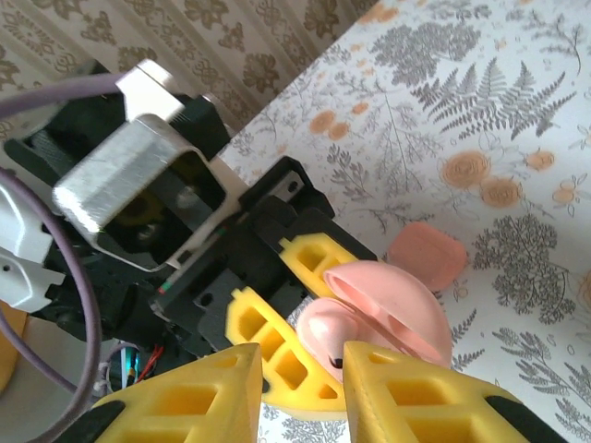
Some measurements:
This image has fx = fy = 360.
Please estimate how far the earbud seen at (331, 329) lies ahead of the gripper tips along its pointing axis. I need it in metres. 0.020 meters
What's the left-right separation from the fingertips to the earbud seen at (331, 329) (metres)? right by 0.009 meters
